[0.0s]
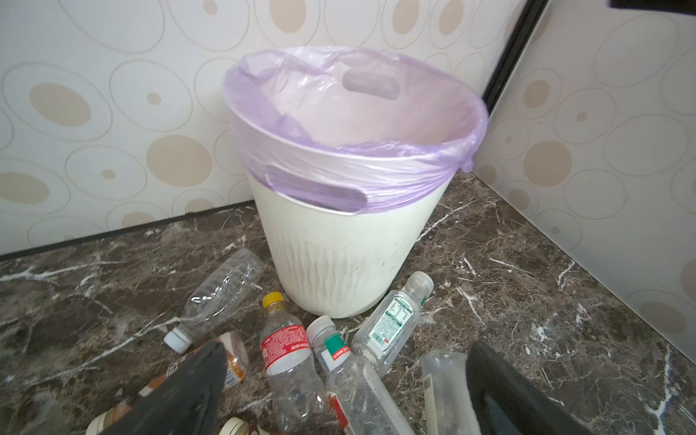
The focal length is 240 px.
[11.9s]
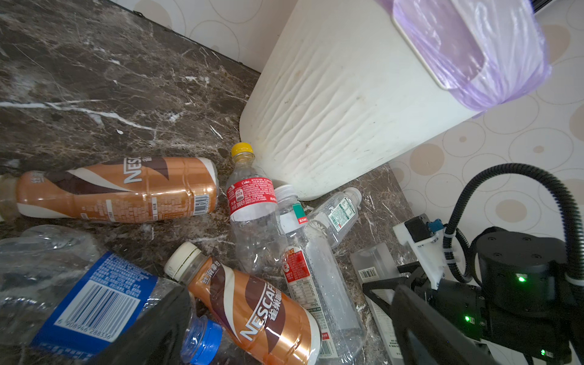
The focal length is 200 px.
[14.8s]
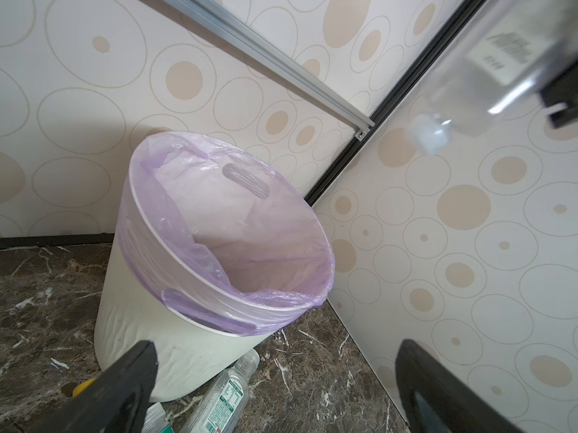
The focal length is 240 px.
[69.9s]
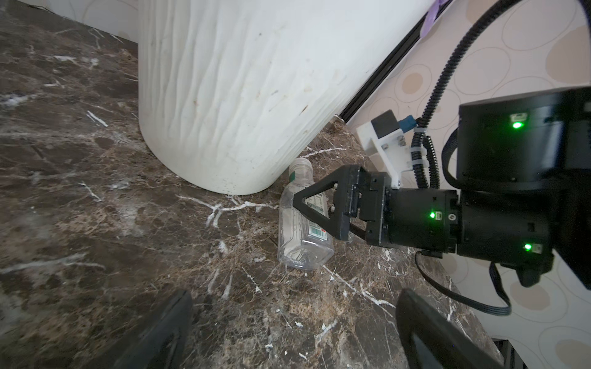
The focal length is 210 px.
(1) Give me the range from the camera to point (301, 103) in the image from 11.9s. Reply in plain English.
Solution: Its depth is about 23.7 centimetres.
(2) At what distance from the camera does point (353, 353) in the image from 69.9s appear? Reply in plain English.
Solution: 25.0 centimetres, roughly.
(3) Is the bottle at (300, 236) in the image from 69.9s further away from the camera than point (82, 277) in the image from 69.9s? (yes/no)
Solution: yes
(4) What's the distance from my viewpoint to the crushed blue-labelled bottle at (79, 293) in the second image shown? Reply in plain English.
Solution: Around 12.6 centimetres.
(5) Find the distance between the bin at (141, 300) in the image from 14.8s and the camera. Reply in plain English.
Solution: Approximately 21.8 centimetres.
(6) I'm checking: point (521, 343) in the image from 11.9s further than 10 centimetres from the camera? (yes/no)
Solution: yes
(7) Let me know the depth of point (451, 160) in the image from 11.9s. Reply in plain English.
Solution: Roughly 65.8 centimetres.
